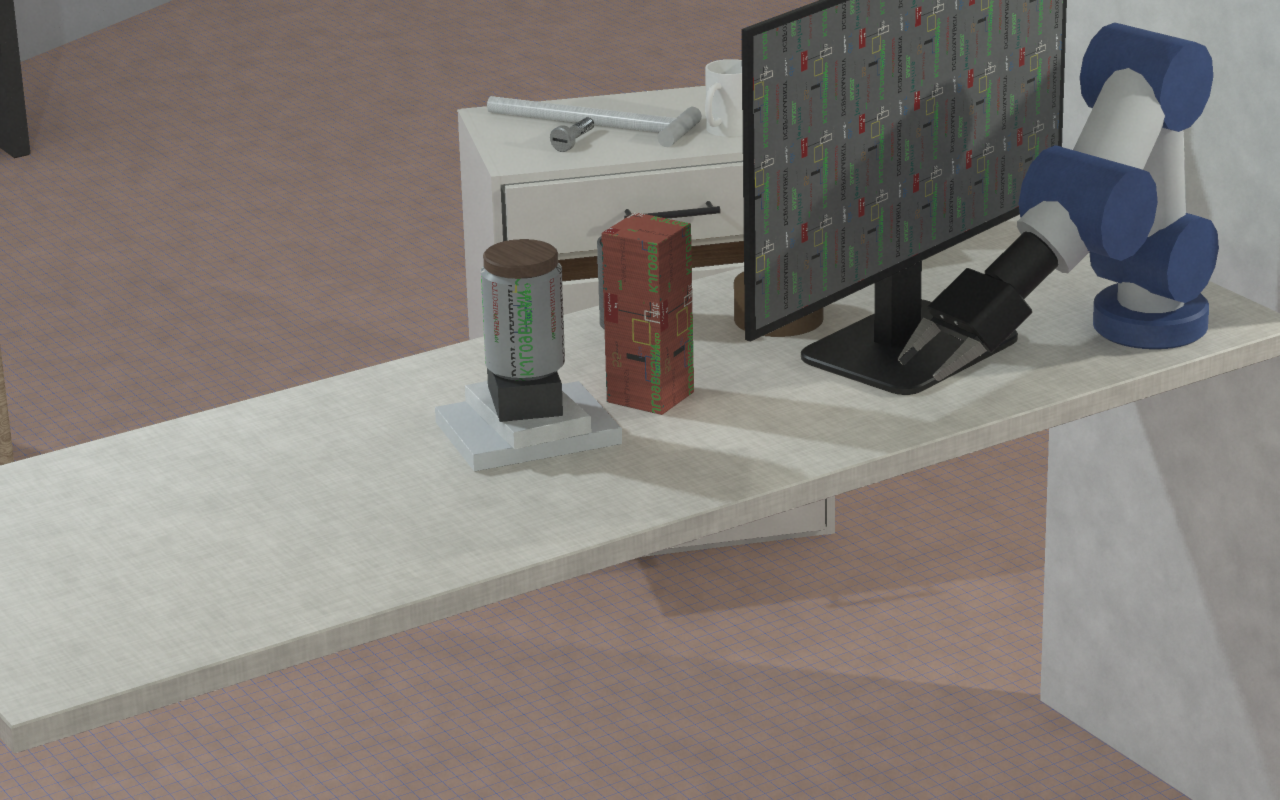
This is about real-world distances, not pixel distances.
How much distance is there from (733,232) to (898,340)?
107.9cm

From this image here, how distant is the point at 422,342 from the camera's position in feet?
18.529

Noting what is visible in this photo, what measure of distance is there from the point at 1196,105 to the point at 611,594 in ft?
5.081

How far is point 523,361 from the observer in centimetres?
336.3

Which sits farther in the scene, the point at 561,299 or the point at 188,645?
the point at 561,299

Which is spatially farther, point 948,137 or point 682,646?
point 682,646

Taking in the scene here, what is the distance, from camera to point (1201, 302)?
3644mm

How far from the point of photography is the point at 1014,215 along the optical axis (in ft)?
12.165

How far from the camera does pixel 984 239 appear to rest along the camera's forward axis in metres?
3.931

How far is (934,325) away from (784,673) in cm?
123.1

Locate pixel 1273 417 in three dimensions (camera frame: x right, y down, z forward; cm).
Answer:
(77.6, 2.1, 386.6)

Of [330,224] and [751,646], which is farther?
[330,224]

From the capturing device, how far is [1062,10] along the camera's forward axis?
366.6 centimetres

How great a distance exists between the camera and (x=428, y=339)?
18.568ft

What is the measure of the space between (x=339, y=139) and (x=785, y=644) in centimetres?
237.2

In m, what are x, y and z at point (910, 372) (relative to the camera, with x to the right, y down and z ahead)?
(0.304, -0.031, 3.545)

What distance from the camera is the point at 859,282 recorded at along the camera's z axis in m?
3.514
